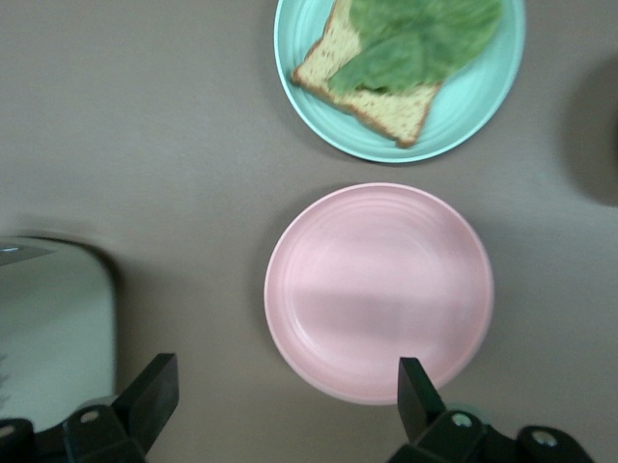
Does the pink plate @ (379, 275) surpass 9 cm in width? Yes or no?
yes
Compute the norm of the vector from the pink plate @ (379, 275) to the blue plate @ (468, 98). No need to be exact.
~17 cm
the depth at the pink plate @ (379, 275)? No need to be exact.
~35 cm
